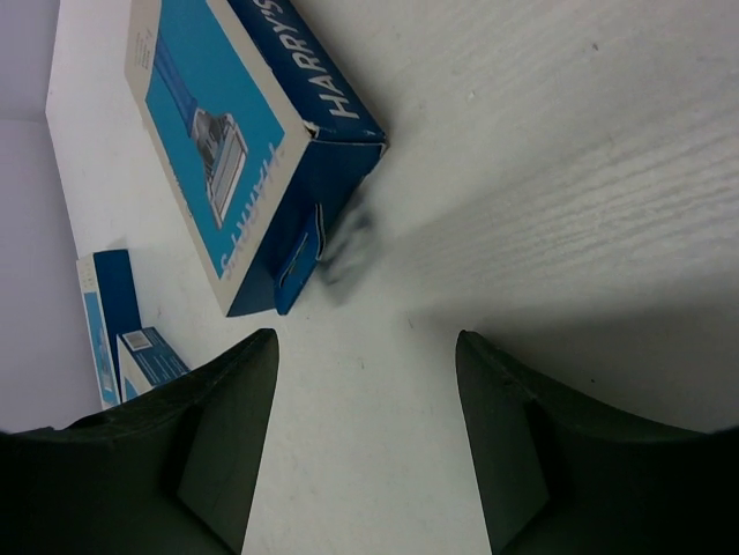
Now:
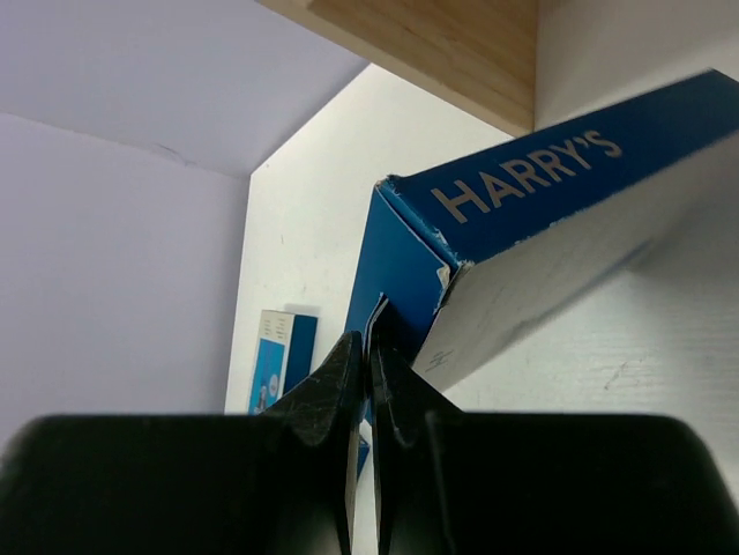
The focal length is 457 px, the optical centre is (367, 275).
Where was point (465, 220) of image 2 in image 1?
moved
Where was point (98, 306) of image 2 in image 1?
out of view
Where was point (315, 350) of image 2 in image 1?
[138, 285]
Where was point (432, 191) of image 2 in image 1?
moved
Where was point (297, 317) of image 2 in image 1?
[96, 255]
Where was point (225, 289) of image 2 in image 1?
[65, 253]
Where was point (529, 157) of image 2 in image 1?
moved
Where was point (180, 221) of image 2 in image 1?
out of view
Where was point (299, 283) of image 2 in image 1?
[107, 217]
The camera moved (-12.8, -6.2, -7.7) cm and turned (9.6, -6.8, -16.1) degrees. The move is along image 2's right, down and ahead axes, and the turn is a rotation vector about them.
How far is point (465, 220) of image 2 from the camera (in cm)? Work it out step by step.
Match in image 1: it moved, so can't triangulate
Estimated depth ≈ 10.5 cm
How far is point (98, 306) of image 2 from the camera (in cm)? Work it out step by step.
Match in image 1: out of view, so can't triangulate
Estimated depth ≈ 77.8 cm
